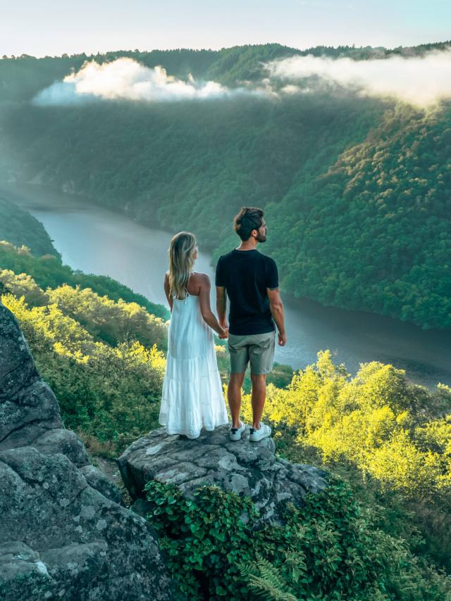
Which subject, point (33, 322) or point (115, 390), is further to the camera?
point (33, 322)

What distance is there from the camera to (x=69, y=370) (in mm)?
11562

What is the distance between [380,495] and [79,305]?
30884 millimetres

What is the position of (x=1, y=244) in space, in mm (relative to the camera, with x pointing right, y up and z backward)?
(-26085, 6532, -64188)

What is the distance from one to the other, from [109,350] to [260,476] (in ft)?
44.2

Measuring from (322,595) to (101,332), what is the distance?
33.4 m

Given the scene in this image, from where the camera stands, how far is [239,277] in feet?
20.1

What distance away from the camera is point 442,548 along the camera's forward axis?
1354 cm

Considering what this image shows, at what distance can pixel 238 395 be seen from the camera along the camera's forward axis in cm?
662

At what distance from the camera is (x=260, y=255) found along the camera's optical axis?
6.11 m

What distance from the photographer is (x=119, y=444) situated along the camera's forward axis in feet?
29.8

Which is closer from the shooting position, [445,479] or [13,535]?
[13,535]

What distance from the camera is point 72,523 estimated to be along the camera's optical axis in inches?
188

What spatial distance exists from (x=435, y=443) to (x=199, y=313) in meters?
21.1

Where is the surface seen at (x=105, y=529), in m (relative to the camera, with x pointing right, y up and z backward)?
(-1.05, -2.01, -4.82)

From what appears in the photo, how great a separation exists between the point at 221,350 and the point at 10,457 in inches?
1664

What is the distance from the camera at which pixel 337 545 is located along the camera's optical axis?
573 centimetres

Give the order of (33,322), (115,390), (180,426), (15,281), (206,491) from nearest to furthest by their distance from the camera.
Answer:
(206,491) → (180,426) → (115,390) → (33,322) → (15,281)

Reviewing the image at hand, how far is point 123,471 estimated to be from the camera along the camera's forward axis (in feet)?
21.6

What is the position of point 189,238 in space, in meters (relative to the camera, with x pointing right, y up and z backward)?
(-0.39, 0.67, -6.00)

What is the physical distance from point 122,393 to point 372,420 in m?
16.1

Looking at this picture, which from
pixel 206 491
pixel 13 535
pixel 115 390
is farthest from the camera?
pixel 115 390

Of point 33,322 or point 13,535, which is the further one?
point 33,322
